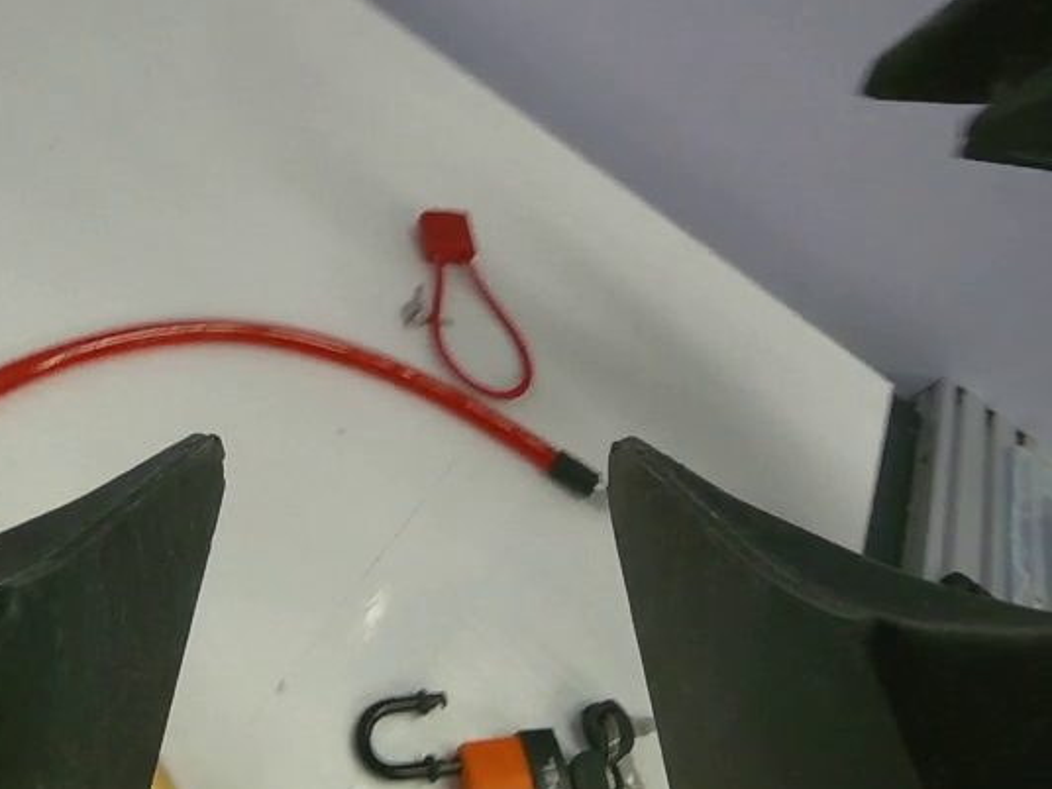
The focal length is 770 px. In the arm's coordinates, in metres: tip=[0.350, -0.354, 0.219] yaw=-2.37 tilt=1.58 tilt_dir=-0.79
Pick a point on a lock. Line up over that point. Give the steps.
Lock: at (515, 776)
Going straight down, the gripper lands at: (225, 725)
Gap right in the image ≈ 0.113 m
Gap up in the image ≈ -0.014 m
Image right, in the arm's axes = (cos(yaw), sin(yaw)) = (cos(-2.37), sin(-2.37)) = (-0.717, -0.697)
Image up, in the arm's axes = (-sin(yaw), cos(yaw)) = (0.697, -0.717)
Move = gap right × image right + gap up × image up = 0.113 × (-0.717, -0.697) + (-0.014) × (0.697, -0.717) = (-0.091, -0.069) m
Target = tip + move = (0.350, -0.354) + (-0.091, -0.069) = (0.259, -0.423) m
Distance to move = √((-0.091)² + (-0.069)²) = 0.114 m
Lined up before moving (within 0.02 m)? 0.114 ≥ 0.02, so no
